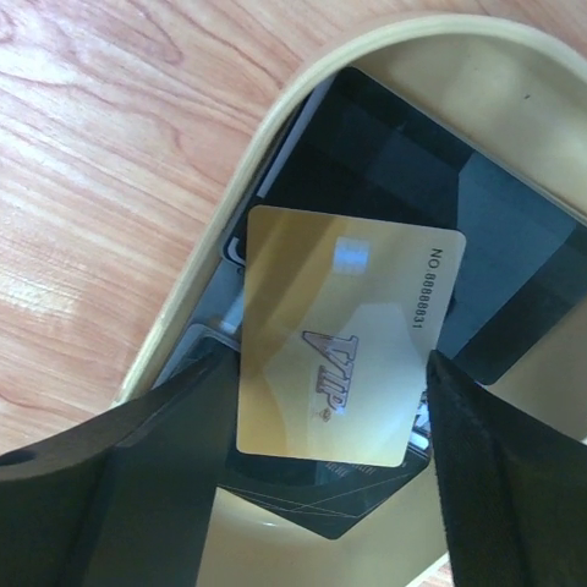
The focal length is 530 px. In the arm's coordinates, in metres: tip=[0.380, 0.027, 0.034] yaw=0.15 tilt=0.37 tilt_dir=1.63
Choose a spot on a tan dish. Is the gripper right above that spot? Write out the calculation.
Tan dish: pixel (486, 72)
Spot straight below the gripper: (325, 359)
Gap right in the image ≈ 0.038 m
Gap up in the image ≈ 0.075 m
Image right, in the arm's axes = (cos(yaw), sin(yaw)) = (cos(0.15), sin(0.15)) = (0.989, 0.149)
Image up, in the arm's axes = (-sin(yaw), cos(yaw)) = (-0.149, 0.989)
Move = gap right × image right + gap up × image up = 0.038 × (0.989, 0.149) + 0.075 × (-0.149, 0.989) = (0.026, 0.080) m
Goal = tip + move = (0.380, 0.027) + (0.026, 0.080) = (0.406, 0.107) m
Length of the move = √(0.026² + 0.080²) = 0.084 m
Lined up (within 0.02 m)? 0.084 ≥ 0.02, so no
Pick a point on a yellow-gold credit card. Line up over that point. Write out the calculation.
Yellow-gold credit card: pixel (349, 275)
Spot straight below the gripper: (325, 359)
Gap right in the image ≈ 0.006 m
Gap up in the image ≈ 0.027 m
Image right, in the arm's axes = (cos(yaw), sin(yaw)) = (cos(0.15), sin(0.15)) = (0.989, 0.149)
Image up, in the arm's axes = (-sin(yaw), cos(yaw)) = (-0.149, 0.989)
Move = gap right × image right + gap up × image up = 0.006 × (0.989, 0.149) + 0.027 × (-0.149, 0.989) = (0.002, 0.028) m
Goal = tip + move = (0.380, 0.027) + (0.002, 0.028) = (0.382, 0.055) m
Length of the move = √(0.002² + 0.028²) = 0.028 m
Lined up before moving (within 0.02 m)? 0.028 ≥ 0.02, so no
